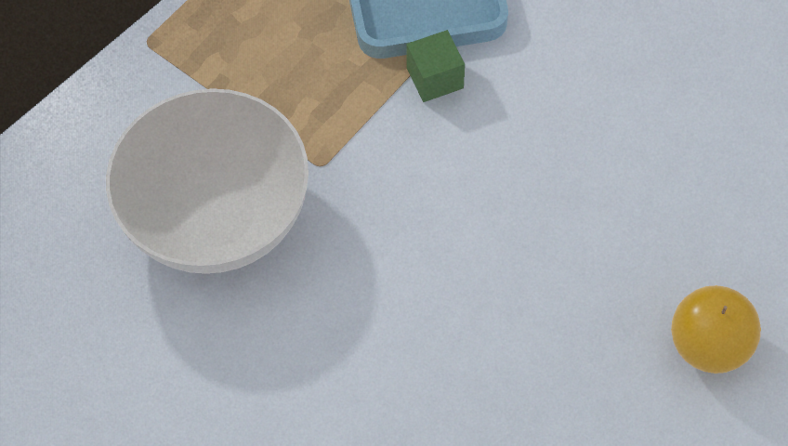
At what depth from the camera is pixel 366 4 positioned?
1.358 metres

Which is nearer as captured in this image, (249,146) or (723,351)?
(723,351)

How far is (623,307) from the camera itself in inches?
48.17

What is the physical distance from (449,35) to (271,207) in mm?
212

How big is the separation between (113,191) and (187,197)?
77 millimetres

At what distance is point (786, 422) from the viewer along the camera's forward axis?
46.33 inches

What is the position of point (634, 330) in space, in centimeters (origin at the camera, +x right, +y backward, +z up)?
(19.1, -121.4, -8.6)

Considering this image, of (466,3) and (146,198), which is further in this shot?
(466,3)

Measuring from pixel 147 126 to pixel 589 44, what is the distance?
0.394m

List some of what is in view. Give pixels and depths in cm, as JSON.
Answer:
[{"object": "cube", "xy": [435, 66], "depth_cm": 128.5}]

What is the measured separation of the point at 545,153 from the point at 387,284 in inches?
7.13

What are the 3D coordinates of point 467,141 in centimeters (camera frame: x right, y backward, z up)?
(6.3, -129.6, 6.9)

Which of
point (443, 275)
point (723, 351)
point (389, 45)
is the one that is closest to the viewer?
point (723, 351)

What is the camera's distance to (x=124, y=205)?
1.228 metres

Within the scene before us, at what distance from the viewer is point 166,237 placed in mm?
1247

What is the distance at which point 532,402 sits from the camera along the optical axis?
118.7 cm

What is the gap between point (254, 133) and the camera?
1265 mm

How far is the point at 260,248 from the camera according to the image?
1.176 meters
